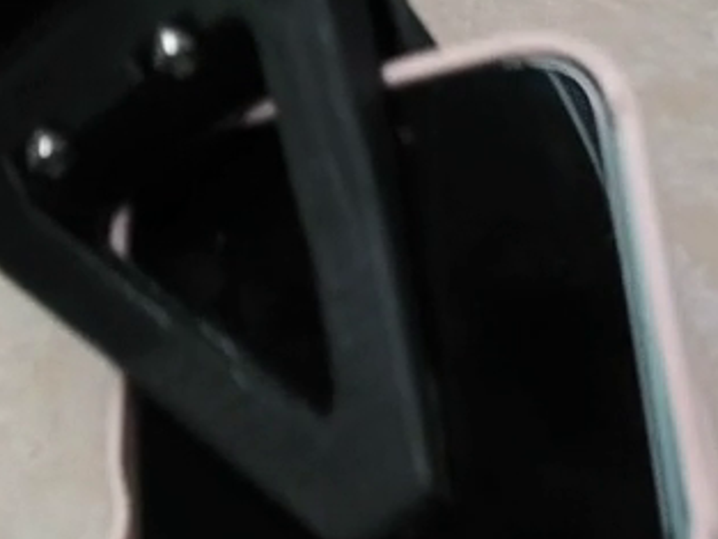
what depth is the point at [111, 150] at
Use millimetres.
147 millimetres
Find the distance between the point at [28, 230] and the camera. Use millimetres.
144 millimetres
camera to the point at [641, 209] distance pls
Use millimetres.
133 millimetres
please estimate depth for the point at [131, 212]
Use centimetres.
15.8 centimetres
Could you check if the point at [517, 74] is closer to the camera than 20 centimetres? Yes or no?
yes
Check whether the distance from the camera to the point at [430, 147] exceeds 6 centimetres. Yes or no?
yes
